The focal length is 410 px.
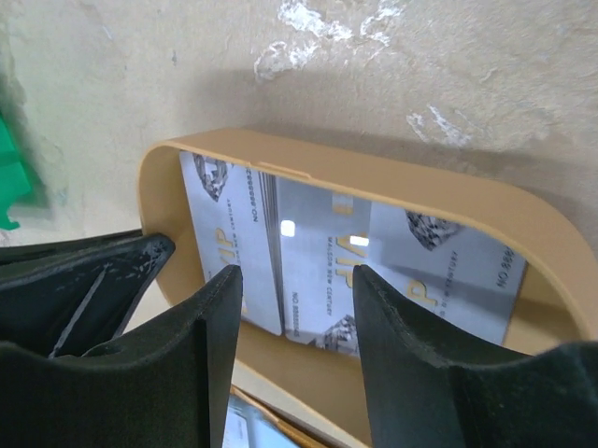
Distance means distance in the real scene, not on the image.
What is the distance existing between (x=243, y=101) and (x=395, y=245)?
0.330 feet

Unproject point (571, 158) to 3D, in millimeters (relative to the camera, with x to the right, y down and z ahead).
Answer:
(87, -21, 129)

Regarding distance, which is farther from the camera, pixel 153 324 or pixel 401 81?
pixel 401 81

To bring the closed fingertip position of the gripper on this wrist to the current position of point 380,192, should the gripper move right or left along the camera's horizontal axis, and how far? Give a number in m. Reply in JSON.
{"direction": "right", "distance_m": 0.025}

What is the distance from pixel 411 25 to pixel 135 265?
0.16 meters

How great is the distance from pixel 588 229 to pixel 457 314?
0.05m

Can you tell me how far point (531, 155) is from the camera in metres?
0.14

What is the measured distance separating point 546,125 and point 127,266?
7.20 inches

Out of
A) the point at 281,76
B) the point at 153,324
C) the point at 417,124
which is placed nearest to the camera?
the point at 153,324

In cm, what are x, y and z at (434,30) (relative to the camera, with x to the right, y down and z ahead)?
(4.6, -6.6, 13.7)

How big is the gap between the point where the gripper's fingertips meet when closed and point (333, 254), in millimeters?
20

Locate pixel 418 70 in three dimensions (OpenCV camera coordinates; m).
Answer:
(0.042, -0.055, 0.145)

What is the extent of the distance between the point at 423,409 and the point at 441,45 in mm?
120

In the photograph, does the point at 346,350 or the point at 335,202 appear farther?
the point at 346,350

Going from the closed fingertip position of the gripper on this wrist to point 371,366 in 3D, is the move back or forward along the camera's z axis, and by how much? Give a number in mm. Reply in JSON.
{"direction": "back", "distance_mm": 40}

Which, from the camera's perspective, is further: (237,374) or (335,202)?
(237,374)

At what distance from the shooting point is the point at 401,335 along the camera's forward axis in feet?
0.27

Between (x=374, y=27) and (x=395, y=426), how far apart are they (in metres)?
0.13

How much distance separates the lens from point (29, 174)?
0.35 m

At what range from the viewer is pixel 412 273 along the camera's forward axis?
0.484 feet

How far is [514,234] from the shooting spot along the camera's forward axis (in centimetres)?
10.3

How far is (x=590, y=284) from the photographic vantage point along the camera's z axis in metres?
0.11

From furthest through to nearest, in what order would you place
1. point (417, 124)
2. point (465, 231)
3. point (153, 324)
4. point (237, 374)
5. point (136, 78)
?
point (237, 374) > point (136, 78) > point (417, 124) > point (465, 231) > point (153, 324)

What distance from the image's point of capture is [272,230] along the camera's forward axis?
0.17 meters

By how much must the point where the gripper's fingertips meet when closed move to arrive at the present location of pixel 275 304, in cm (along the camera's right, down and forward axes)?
(-1.0, 1.9, 3.6)

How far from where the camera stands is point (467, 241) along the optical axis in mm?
131

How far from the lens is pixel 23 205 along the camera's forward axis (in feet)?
1.24
